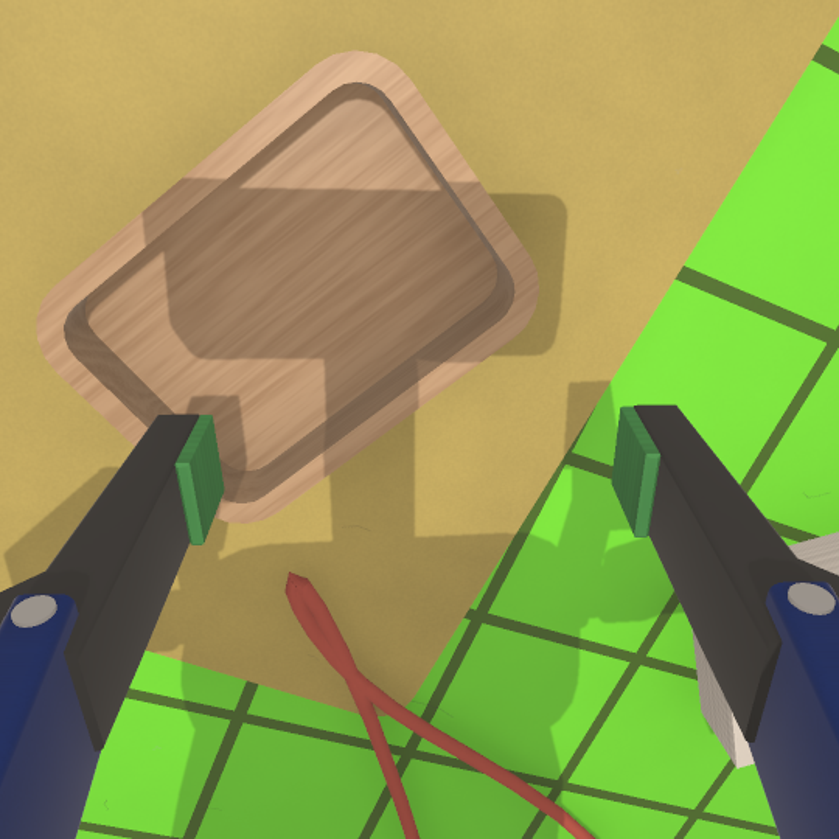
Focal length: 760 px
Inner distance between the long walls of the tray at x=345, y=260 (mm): 51
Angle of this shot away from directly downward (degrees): 25
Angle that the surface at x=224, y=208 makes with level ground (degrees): 0
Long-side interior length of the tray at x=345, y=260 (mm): 73
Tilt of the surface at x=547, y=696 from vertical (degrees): 90
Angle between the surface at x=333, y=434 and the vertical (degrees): 1
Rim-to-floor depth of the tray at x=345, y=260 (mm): 15
